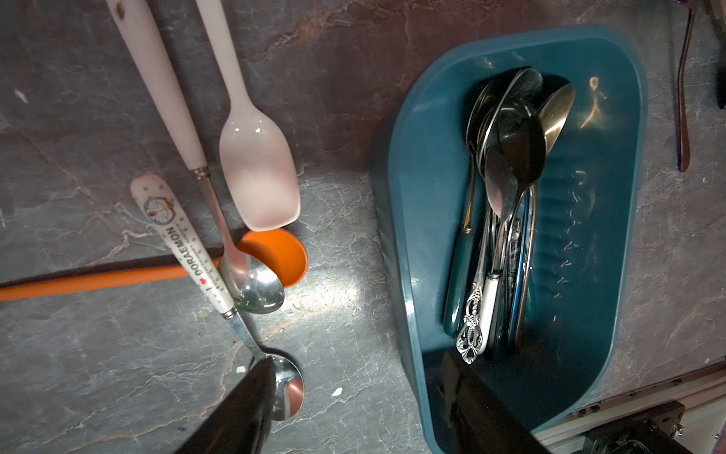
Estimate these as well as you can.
**Question:** Do you agree or disagree: the gripper isn't to the right of the pale pink spoon at (255, 173) in the wrist camera image.
**Answer:** disagree

**Question:** If the Doraemon-handled spoon at (184, 243) were removed, would the number of items to the left of the gripper, from the camera's view, go down?
**Answer:** yes

**Question:** Does the left side of the frame lie nearer to the white-handled spoon at (157, 78) than the right side does?
**Answer:** yes

**Question:** Filling the blank in 'the orange spoon at (275, 255) is to the ___ of the white-handled spoon at (157, 78)', which word makes it false, right or left?
**Answer:** left

